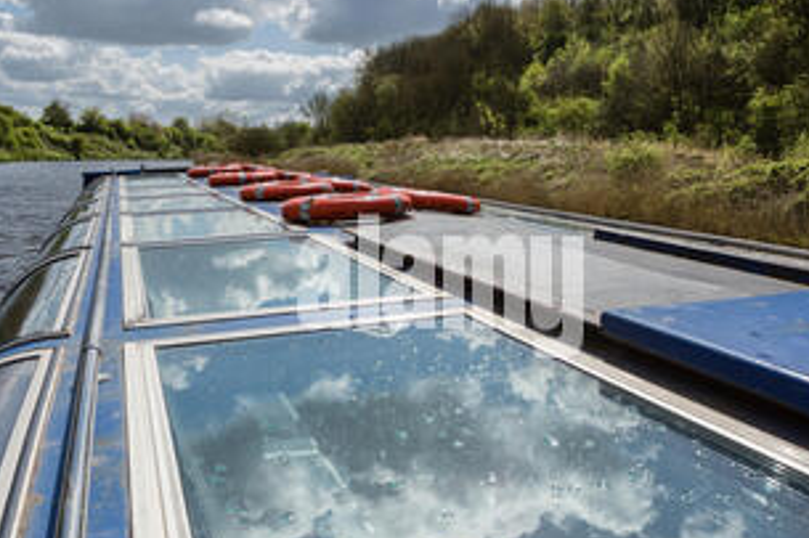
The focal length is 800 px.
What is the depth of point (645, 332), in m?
2.153
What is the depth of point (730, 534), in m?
1.465
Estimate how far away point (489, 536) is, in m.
1.454
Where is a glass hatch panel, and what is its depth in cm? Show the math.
Position in the image: (255, 279)
Edge pixels: (144, 279), (407, 287)
Apparent size = √((407 - 144)² + (287 - 279)²) = 263 px
Real size ≈ 100.1 cm
Depth = focal length × real size / apparent size = 800 × 100.1 / 263 = 304.5 cm
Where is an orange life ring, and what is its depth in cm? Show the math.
Position in the image: (346, 208)
Edge pixels: (285, 210), (409, 202)
Apparent size = √((409 - 285)² + (210 - 202)²) = 124 px
Real size ≈ 69.1 cm
Depth = focal length × real size / apparent size = 800 × 69.1 / 124 = 445.8 cm
